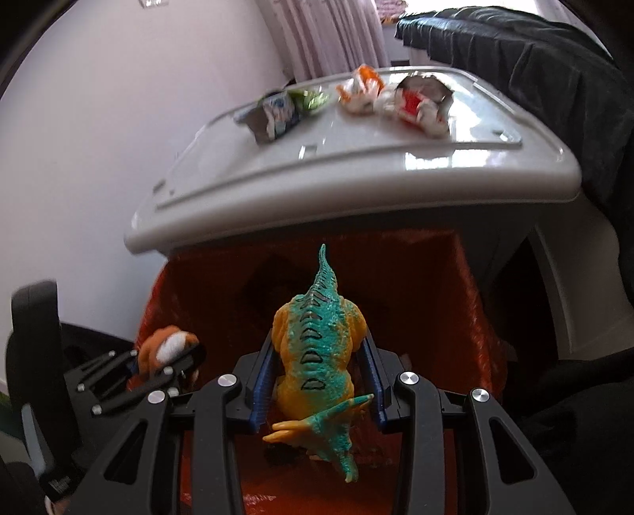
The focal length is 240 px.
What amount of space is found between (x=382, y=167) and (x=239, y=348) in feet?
1.167

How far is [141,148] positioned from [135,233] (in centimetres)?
48.1

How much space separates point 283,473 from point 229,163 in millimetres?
506

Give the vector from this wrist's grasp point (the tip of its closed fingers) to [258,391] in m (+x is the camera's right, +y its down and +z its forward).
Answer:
(-0.021, 0.002, -0.057)

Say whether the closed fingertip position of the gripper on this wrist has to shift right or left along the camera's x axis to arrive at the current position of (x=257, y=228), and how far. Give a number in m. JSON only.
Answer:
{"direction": "left", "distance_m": 0.060}

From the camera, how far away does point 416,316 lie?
309 millimetres

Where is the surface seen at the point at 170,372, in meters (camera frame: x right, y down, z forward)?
(-0.100, 0.065, 0.131)

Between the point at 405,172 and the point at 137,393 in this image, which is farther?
the point at 405,172

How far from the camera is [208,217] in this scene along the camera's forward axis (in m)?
0.226

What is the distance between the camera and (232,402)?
0.219ft

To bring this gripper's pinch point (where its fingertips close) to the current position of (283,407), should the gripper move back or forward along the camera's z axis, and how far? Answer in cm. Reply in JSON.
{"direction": "back", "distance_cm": 5.2}

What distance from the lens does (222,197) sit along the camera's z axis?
0.765ft

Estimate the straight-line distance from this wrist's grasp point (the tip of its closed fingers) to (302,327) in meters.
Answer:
0.048

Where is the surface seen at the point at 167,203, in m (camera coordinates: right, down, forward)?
(-0.221, -0.103, 0.292)

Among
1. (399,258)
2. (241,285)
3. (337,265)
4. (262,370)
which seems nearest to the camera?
(262,370)

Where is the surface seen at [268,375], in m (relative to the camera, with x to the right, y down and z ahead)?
(-0.019, 0.037, 0.084)

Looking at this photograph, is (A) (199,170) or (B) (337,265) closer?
(B) (337,265)

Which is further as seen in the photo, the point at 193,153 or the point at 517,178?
the point at 193,153

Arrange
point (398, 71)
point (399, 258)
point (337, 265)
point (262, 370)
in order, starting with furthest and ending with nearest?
point (398, 71), point (337, 265), point (399, 258), point (262, 370)

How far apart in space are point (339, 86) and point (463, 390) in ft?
1.467

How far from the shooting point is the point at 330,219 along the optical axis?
0.716 feet

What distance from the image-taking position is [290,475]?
31.8 cm

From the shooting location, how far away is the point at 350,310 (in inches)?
3.87

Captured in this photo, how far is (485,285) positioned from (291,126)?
42.3 cm

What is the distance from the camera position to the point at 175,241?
0.252 metres

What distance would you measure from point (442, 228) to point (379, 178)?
0.076 meters

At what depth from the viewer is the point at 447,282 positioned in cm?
20.3
